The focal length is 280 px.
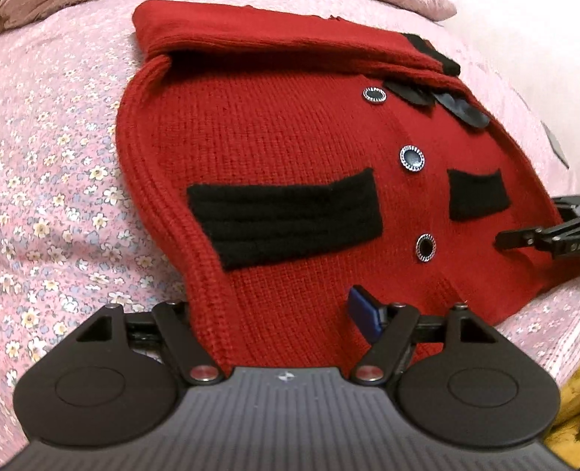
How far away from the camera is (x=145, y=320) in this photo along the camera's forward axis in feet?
0.280

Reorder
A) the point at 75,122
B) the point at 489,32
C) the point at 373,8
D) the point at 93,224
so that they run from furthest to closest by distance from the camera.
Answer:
the point at 489,32 → the point at 373,8 → the point at 75,122 → the point at 93,224

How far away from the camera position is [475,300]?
163 millimetres

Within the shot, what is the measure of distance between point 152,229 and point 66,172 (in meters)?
0.078

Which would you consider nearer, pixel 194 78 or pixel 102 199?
pixel 102 199

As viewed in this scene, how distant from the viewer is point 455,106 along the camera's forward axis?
242 mm

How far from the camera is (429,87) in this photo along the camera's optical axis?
24.7 cm

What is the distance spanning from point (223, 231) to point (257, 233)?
1.6 cm

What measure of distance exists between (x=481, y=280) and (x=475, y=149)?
0.130m

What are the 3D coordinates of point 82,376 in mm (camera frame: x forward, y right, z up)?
(48, -52, -36)

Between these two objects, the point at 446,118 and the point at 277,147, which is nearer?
the point at 277,147

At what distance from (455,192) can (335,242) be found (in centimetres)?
11.9

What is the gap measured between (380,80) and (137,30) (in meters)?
0.238

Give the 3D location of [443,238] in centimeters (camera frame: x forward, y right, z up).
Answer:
(17.7, 11.0, -0.3)

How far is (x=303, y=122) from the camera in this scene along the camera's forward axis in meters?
0.163

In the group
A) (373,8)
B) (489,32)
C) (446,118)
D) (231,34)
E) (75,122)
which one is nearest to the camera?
(75,122)

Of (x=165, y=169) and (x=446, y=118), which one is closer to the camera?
(x=165, y=169)

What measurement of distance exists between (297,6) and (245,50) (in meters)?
0.308

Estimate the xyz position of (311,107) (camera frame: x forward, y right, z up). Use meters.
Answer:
(0.173, 0.015, 0.086)

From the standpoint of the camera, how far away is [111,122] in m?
0.139

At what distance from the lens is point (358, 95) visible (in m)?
0.194

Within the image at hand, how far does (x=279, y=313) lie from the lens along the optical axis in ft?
0.410

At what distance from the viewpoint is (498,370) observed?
51 millimetres
